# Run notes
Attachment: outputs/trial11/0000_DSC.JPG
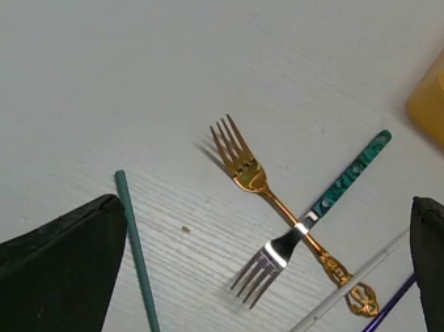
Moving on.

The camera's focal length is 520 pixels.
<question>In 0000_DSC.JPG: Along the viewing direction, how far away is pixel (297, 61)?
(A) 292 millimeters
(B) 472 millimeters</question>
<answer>(B) 472 millimeters</answer>
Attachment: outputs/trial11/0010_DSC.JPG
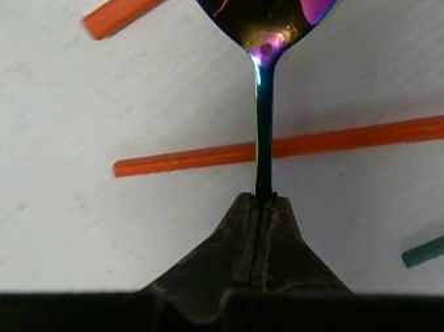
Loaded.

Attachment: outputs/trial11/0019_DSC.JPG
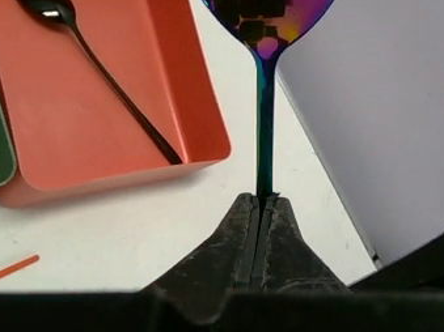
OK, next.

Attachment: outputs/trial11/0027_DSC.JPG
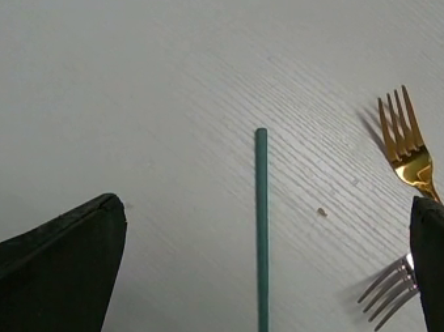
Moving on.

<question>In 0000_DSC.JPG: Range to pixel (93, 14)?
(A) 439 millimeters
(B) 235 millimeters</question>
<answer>(A) 439 millimeters</answer>
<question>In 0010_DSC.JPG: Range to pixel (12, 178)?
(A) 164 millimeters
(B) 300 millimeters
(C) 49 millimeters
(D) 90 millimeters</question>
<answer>(A) 164 millimeters</answer>
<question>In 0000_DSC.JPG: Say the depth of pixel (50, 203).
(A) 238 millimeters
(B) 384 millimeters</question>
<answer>(B) 384 millimeters</answer>
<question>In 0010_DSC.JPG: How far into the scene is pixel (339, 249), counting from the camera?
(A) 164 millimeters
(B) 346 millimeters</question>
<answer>(A) 164 millimeters</answer>
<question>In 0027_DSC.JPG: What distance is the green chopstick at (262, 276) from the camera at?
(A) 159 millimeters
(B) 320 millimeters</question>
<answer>(B) 320 millimeters</answer>
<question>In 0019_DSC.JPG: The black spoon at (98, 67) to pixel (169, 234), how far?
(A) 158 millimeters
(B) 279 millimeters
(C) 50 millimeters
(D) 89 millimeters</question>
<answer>(A) 158 millimeters</answer>
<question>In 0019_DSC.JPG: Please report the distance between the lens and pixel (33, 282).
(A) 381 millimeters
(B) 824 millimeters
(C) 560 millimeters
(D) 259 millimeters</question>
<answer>(A) 381 millimeters</answer>
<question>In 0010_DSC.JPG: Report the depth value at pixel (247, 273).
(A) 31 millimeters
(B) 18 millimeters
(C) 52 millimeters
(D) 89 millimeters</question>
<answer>(D) 89 millimeters</answer>
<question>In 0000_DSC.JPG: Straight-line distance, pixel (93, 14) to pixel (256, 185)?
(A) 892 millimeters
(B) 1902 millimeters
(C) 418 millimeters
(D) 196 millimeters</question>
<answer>(D) 196 millimeters</answer>
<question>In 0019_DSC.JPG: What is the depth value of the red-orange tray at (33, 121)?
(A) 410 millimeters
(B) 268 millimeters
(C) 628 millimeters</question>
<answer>(A) 410 millimeters</answer>
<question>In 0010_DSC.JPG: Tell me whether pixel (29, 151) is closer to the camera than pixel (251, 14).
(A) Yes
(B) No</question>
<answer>(B) No</answer>
